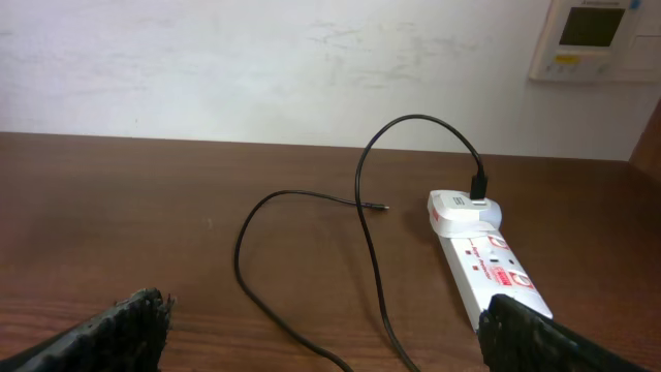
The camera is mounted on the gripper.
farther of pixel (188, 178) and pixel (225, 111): pixel (225, 111)
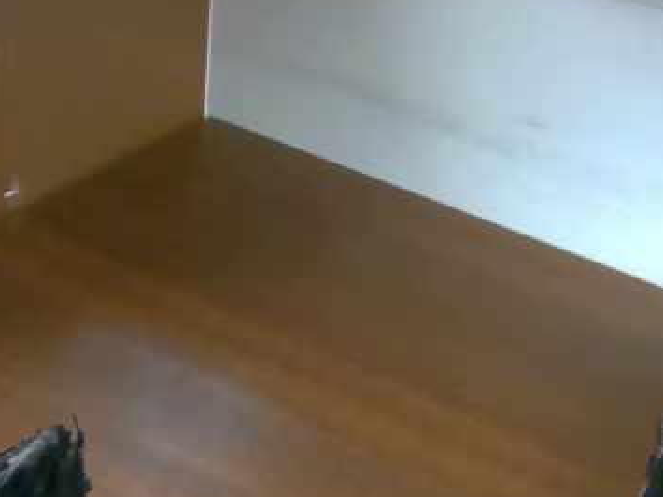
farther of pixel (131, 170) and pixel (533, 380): pixel (131, 170)
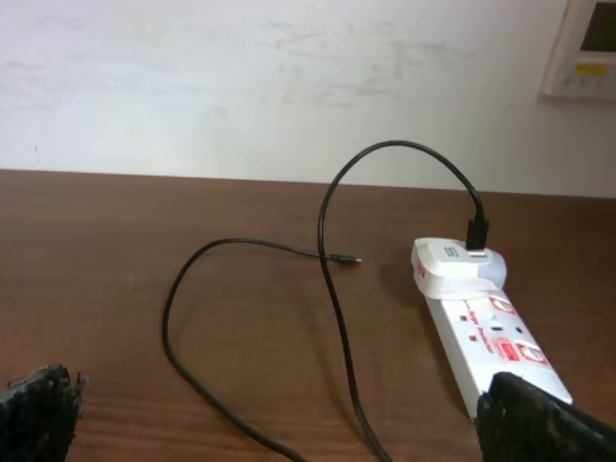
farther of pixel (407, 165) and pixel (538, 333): pixel (407, 165)
